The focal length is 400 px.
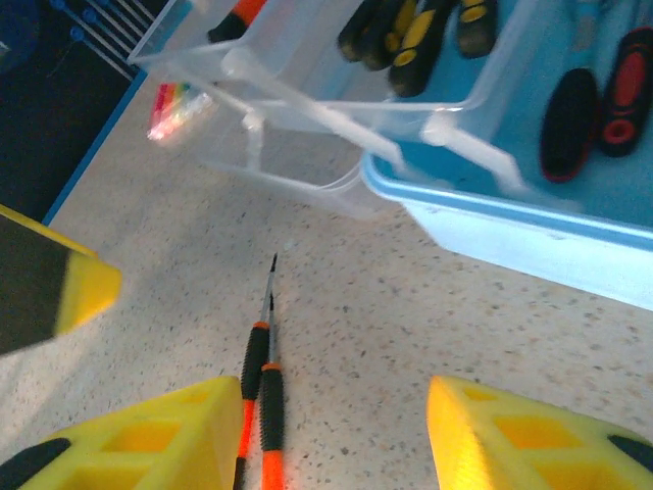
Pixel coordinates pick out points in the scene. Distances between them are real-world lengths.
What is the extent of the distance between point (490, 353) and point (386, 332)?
0.053m

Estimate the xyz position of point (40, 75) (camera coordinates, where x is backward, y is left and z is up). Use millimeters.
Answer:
(-582, 424, 256)

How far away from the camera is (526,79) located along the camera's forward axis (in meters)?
0.230

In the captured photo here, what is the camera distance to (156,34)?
0.233 meters

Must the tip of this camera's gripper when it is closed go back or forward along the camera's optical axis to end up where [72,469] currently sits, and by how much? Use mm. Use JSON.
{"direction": "back", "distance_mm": 36}

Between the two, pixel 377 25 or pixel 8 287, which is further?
pixel 377 25

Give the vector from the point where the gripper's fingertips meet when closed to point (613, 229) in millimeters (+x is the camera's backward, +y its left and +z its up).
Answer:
(-17, -78, 40)

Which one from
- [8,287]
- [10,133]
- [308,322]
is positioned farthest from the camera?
[10,133]

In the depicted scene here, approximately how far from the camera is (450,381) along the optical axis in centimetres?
8.5

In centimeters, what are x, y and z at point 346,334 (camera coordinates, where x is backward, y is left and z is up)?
(-22.5, -1.0, -4.8)

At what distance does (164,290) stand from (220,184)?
106mm

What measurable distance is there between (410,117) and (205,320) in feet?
0.714

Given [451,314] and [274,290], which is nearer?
[451,314]

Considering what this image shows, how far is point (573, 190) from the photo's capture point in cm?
18.8

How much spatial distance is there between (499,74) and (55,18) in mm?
706

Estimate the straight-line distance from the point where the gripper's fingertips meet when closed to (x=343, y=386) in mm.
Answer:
125

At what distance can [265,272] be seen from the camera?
0.923 feet

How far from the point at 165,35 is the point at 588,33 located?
0.777 feet

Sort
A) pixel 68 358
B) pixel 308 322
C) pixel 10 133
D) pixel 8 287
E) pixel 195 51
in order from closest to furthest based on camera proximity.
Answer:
pixel 8 287 < pixel 195 51 < pixel 308 322 < pixel 68 358 < pixel 10 133

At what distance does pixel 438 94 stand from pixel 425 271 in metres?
0.092

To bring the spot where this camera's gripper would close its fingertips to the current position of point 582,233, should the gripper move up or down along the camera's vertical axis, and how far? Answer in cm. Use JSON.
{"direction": "up", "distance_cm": 3.9}

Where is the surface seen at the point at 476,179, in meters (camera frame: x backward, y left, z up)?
(-0.220, -0.082, 0.039)

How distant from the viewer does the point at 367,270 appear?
0.774ft

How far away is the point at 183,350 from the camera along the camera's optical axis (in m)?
0.291

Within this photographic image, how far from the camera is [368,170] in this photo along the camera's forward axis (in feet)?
0.557

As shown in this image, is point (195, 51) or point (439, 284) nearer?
point (195, 51)

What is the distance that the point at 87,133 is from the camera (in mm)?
641
